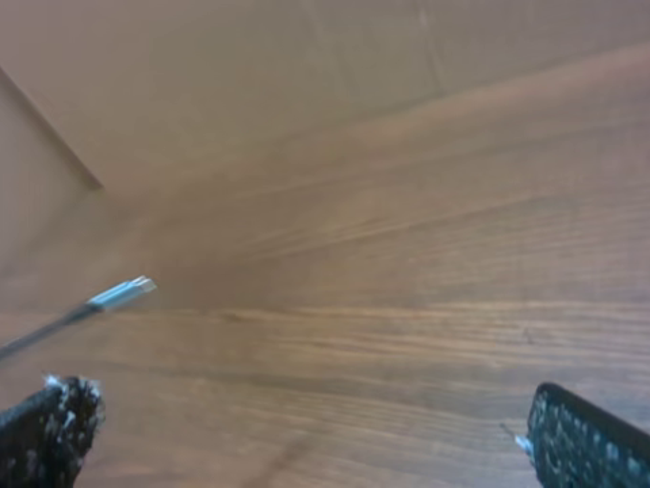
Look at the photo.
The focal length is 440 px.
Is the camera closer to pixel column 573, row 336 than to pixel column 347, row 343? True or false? True
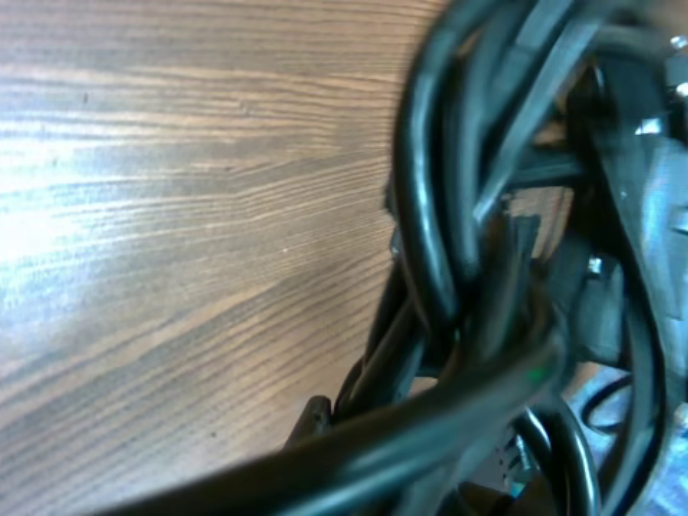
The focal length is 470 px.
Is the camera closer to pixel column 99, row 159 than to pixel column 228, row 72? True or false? True
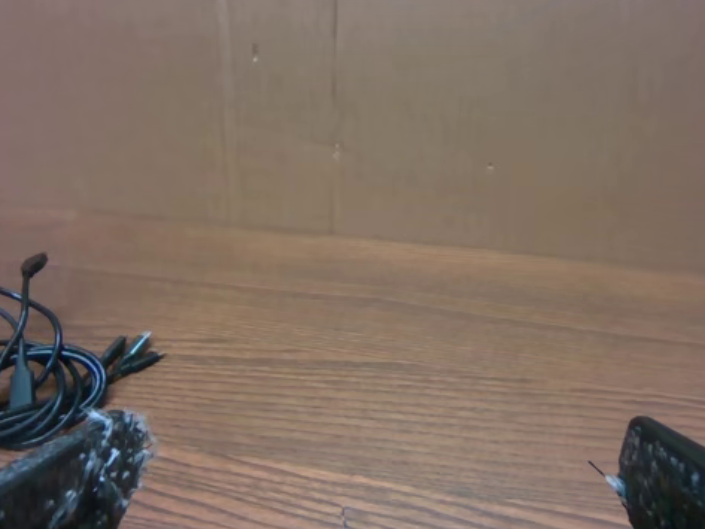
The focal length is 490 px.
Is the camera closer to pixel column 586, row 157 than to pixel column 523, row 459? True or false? False
